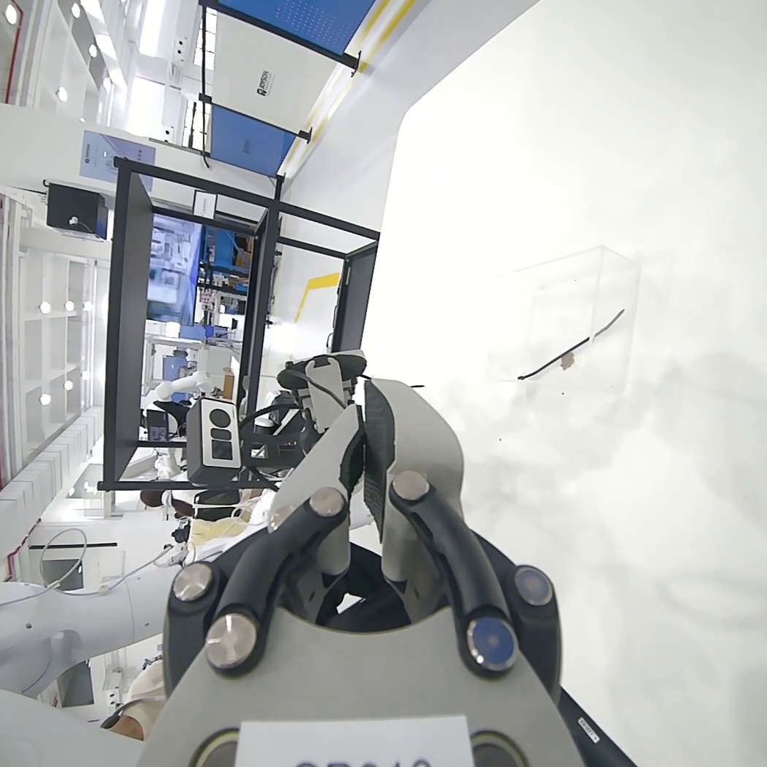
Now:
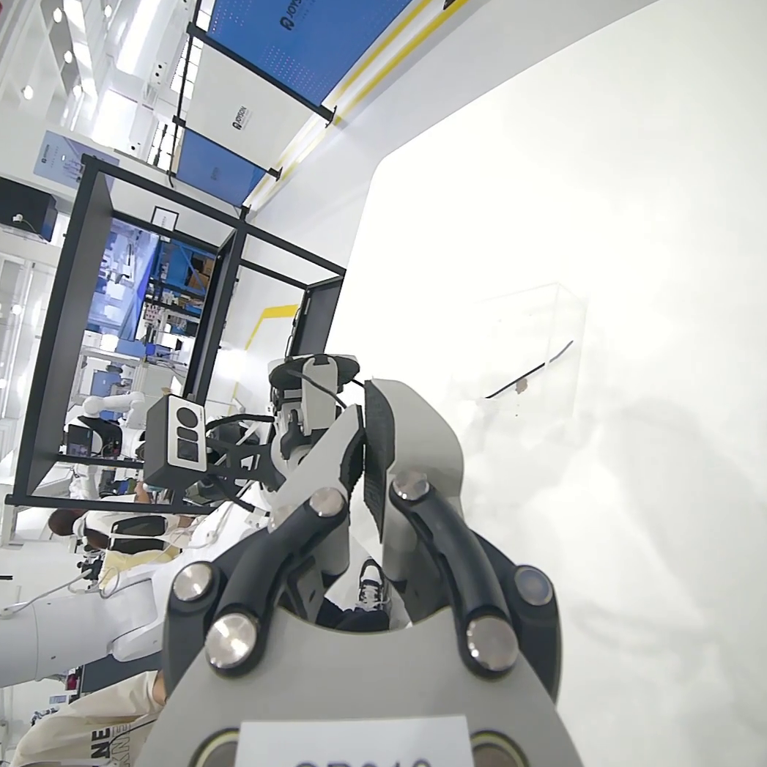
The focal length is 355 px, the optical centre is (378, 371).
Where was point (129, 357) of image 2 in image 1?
[191, 340]
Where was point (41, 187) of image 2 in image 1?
[89, 188]
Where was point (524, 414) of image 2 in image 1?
[570, 391]
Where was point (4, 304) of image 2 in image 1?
[76, 302]
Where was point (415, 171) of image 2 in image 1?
[441, 121]
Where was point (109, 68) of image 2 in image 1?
[133, 54]
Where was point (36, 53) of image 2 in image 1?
[63, 52]
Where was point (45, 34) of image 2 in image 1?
[67, 31]
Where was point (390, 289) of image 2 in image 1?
[424, 257]
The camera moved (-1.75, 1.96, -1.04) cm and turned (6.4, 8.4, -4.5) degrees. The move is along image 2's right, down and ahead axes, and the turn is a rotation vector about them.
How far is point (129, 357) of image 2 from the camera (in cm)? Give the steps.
Same point in image 1: (191, 340)
Lens distortion: small
With the camera's turn undone = (191, 340) rotated by (-6.4, -8.4, 4.5) degrees = (122, 361)
Parallax in x = 122 − 129 = -7 px, too small to triangulate
Depth by eye ≈ 381.5 cm
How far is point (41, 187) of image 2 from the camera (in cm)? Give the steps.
Same point in image 1: (89, 188)
Lens distortion: too large to triangulate
Depth by eye ≈ 330.2 cm
